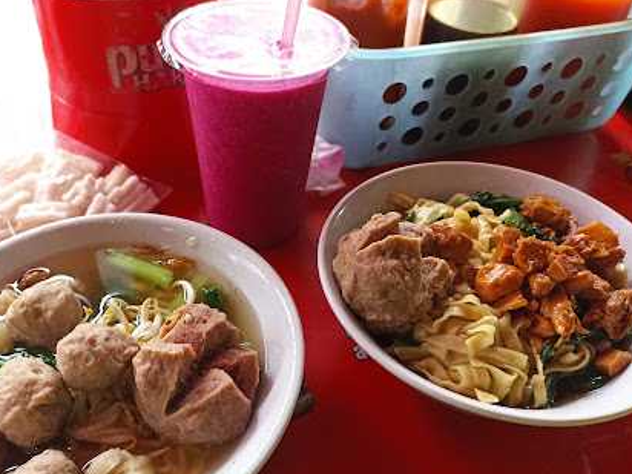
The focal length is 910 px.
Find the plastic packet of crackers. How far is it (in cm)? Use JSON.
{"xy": [48, 192], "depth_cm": 51.3}
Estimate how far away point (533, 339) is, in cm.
44.2
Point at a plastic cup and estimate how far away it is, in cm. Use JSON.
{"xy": [255, 111], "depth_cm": 44.9}
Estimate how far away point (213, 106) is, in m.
0.46
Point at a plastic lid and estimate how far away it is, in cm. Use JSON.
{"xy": [252, 40], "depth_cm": 45.8}
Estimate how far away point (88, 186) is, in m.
0.52
